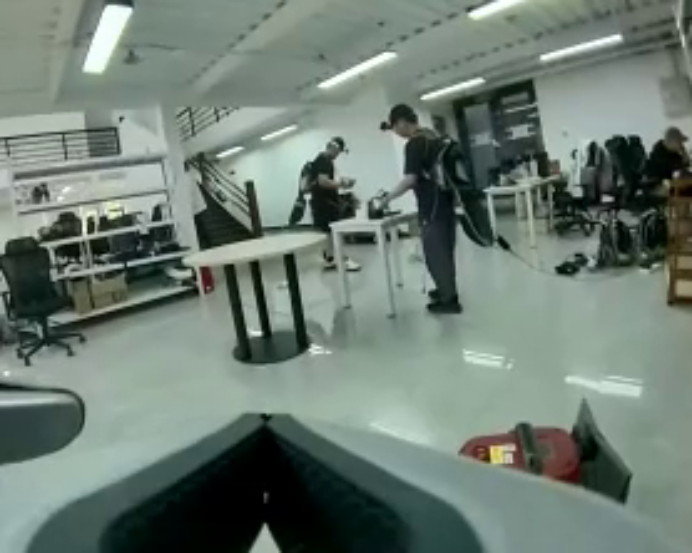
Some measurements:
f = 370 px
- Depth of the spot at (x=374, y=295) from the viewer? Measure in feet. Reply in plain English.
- It's about 11.8 ft away.
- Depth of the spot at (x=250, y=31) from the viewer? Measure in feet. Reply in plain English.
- It's about 10.7 ft away.
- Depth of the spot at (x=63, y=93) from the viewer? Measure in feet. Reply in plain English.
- It's about 10.6 ft away.
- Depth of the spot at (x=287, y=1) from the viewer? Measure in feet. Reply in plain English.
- It's about 9.4 ft away.
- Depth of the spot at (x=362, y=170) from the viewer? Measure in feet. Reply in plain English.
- It's about 16.7 ft away.
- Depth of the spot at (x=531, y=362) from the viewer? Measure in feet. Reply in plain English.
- It's about 6.5 ft away.
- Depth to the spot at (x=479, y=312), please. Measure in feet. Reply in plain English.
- The depth is 9.2 ft.
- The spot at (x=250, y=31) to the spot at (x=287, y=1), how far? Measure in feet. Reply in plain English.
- About 2.1 ft.
